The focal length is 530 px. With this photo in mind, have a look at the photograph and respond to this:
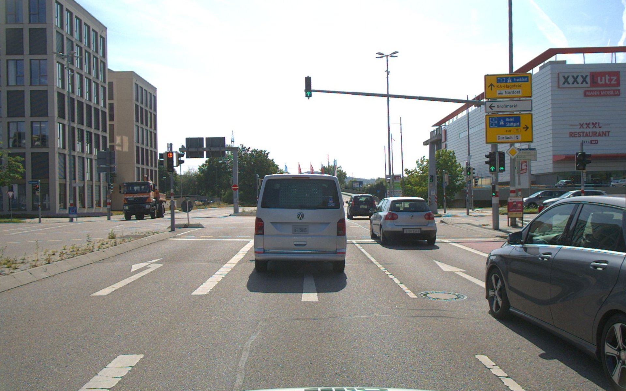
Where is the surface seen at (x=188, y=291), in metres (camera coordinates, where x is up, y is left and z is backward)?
(-1.53, 2.09, -8.51)

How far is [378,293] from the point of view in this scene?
8.40m

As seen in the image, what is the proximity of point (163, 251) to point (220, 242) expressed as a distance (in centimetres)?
275

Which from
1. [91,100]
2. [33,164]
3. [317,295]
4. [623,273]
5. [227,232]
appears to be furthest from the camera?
[91,100]

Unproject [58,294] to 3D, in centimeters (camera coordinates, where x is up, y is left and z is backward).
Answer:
(-150, 399, -809)

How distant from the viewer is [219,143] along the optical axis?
159ft

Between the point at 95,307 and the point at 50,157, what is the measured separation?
6251cm

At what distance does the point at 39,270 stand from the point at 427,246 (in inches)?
413

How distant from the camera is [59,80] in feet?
211

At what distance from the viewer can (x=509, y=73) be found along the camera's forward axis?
2412 cm

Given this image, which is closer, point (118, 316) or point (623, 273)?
point (623, 273)

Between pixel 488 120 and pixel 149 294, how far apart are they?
59.3 ft

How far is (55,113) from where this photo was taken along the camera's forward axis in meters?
62.5

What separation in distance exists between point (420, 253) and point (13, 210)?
48.7m

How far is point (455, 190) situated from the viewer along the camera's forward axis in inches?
2719

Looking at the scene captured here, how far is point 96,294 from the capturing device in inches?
322

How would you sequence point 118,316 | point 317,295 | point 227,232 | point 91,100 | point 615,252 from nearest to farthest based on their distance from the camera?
point 615,252, point 118,316, point 317,295, point 227,232, point 91,100

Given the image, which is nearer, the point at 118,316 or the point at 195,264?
the point at 118,316

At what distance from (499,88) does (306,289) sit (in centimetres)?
1691

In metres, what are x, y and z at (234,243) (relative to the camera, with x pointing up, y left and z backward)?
(-1.54, 2.61, -16.50)

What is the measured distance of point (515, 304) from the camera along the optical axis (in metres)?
6.20

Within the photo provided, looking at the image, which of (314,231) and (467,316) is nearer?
(467,316)

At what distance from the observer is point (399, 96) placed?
22713 mm
